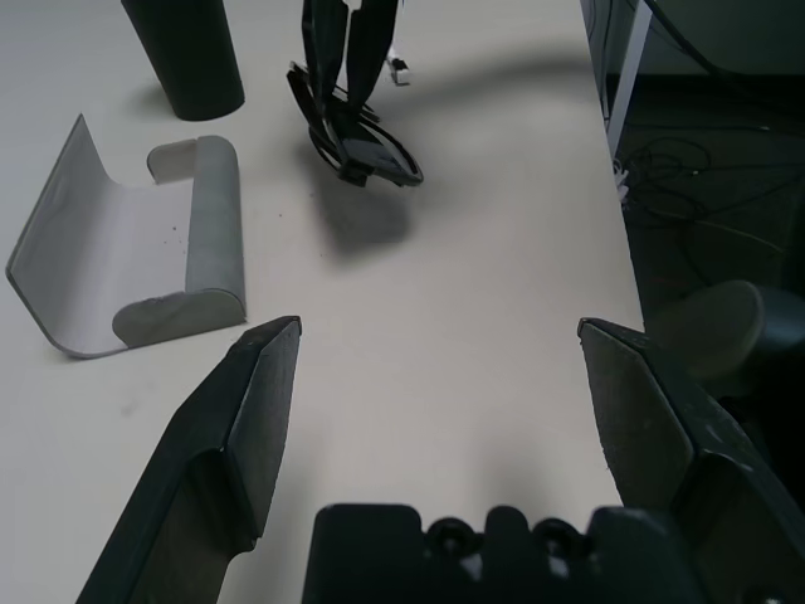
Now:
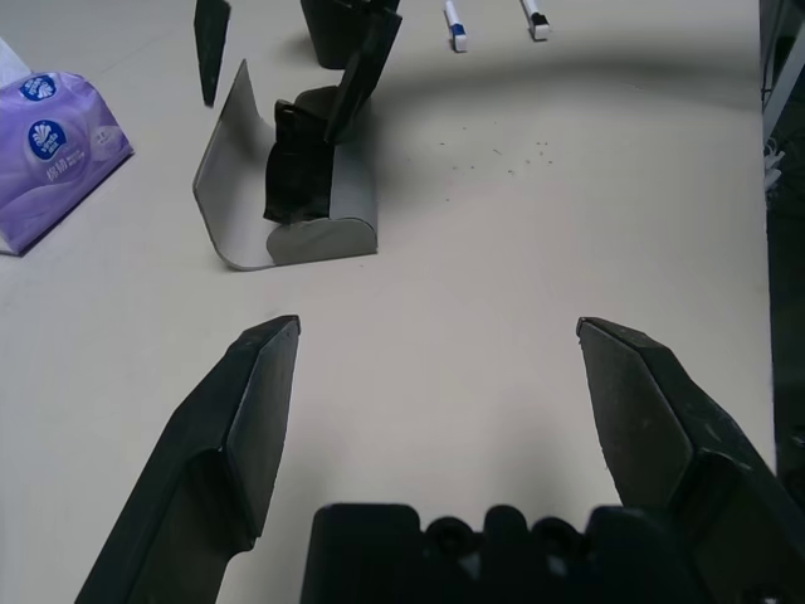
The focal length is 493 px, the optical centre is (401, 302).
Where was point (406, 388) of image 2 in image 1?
[286, 475]
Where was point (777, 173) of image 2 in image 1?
[626, 188]
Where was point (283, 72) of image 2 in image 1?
[135, 125]
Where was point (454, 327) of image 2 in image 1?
[334, 397]
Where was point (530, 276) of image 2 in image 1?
[407, 330]
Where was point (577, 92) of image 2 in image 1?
[438, 136]
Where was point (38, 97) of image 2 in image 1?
out of view
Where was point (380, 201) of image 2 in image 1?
[246, 267]
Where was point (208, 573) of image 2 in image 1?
on the gripper
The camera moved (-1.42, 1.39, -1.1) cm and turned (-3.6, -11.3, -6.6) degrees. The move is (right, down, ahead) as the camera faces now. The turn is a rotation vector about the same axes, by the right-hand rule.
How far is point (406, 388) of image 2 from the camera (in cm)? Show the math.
In image 1: (286, 475)
Lens distortion: small
With the camera's turn undone = (286, 475) rotated by (3.6, 11.3, 6.6) degrees = (370, 428)
Disparity in y = 428 - 388 = 40 px
Pixels from centre = 428 - 302 = 126 px
Depth = (focal length * move down - pixels from centre * move ahead) / disparity = (493 * 1.39 - 126 * (-1.1)) / 40 = (685.27 - (-138.6)) / 40 = 823.87 / 40 = 20.6 cm
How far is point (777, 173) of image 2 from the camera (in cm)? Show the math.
In image 1: (626, 188)
Lens distortion: small
With the camera's turn undone = (626, 188) rotated by (3.6, 11.3, 6.6) degrees = (778, 175)
Disparity in y = 175 - 173 = 2 px, too small to triangulate
Depth by eye ~ 136.4 cm
